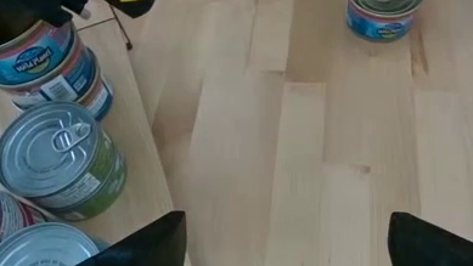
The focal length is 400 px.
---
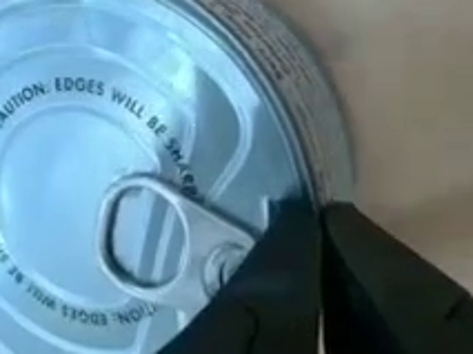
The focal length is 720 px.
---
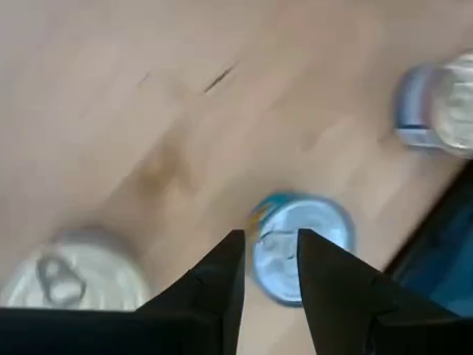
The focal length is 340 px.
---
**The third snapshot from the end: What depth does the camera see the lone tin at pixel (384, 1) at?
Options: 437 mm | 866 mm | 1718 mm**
437 mm

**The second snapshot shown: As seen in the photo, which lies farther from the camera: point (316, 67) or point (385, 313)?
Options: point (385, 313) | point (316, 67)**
point (316, 67)

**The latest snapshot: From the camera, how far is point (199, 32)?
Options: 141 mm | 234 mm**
234 mm

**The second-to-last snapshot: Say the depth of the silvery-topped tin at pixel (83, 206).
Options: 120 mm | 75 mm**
120 mm

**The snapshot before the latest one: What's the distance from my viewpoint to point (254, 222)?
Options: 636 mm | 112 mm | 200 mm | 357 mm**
112 mm

